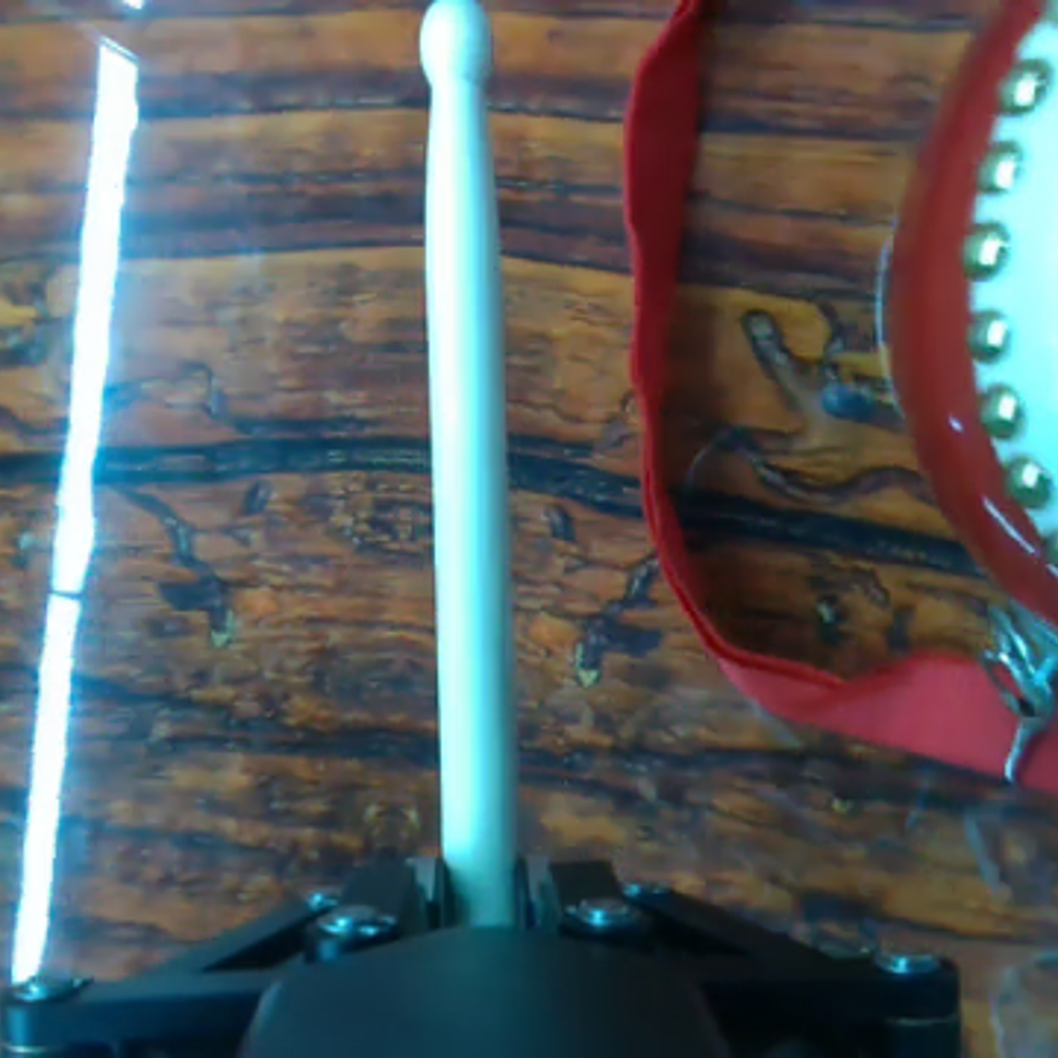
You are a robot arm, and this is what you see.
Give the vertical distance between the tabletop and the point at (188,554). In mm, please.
The point at (188,554) is 0 mm above the tabletop.
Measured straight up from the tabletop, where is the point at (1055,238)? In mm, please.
Measured up from the tabletop, the point at (1055,238) is at 113 mm.
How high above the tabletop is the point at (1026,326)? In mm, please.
The point at (1026,326) is 111 mm above the tabletop.
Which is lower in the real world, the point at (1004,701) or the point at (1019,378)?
Of the point at (1004,701) and the point at (1019,378), the point at (1004,701) is lower.
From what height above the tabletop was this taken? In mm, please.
The camera is 343 mm above the tabletop.
